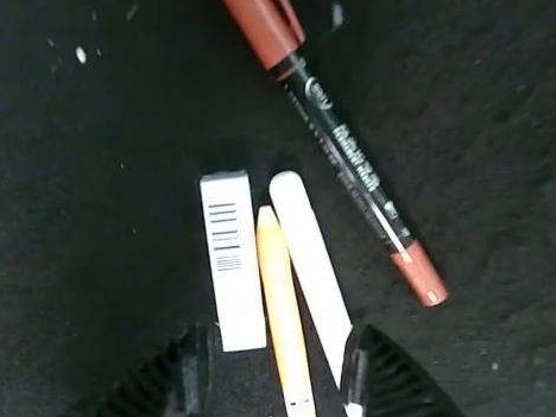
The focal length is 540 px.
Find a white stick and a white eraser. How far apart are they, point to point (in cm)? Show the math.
White stick: pixel (314, 272), depth: about 19.4 cm
White eraser: pixel (231, 260), depth: about 18.9 cm
Gap across the image: about 3.0 cm
Depth gap = 19.4 - 18.9 = 0.5 cm
Straight-line distance = sqrt(gap across the image^2 + depth gap^2) = sqrt(3.0^2 + 0.5^2) = 3.0 cm
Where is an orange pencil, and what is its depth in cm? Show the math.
Location: (286, 355)
Edge pixels: (279, 378), (308, 373)
Size in pixels = sqrt((308 - 279)^2 + (378 - 373)^2) = 29 px
True size: about 1.1 cm
Distance = focal length * true size / size in pixels = 540 * 1.1 / 29 = 20.5 cm
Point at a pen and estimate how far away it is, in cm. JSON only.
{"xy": [332, 130], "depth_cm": 17.9}
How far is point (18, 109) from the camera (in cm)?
18.2
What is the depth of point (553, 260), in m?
0.204
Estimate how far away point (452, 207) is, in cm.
19.7
